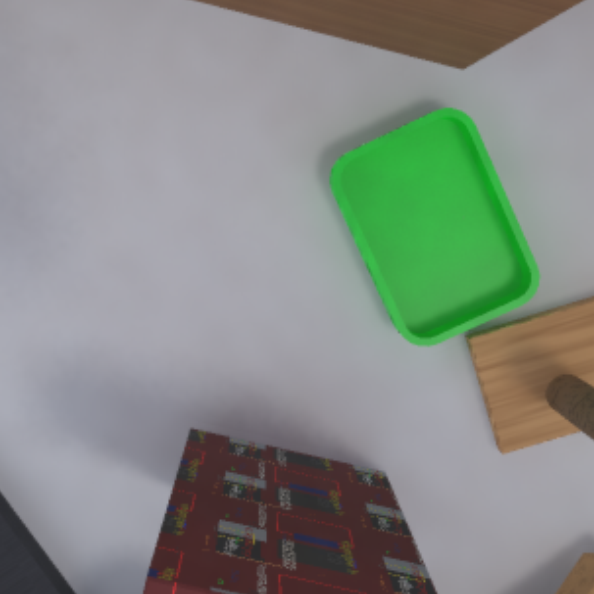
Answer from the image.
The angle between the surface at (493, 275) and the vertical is 90 degrees.
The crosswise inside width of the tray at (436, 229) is 5.2 cm.
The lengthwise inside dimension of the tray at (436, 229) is 7.5 cm.
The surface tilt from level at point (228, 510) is 90 degrees.
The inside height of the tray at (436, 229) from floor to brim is 1.4 cm.
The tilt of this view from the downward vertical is 7 degrees.
